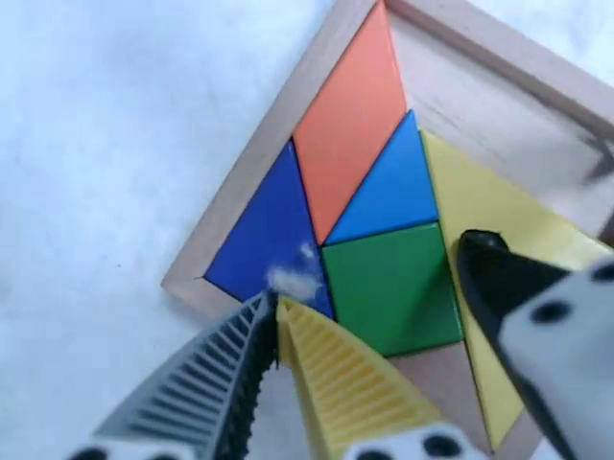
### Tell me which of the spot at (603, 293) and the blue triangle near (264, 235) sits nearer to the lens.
The spot at (603, 293) is closer.

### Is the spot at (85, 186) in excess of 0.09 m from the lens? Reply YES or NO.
YES

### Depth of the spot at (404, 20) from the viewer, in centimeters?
That's 14.1 cm.

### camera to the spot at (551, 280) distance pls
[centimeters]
Approximately 9.3 cm.

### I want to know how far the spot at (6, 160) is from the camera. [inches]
I'd estimate 5.8 in.

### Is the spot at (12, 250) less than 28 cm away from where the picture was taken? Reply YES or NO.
YES

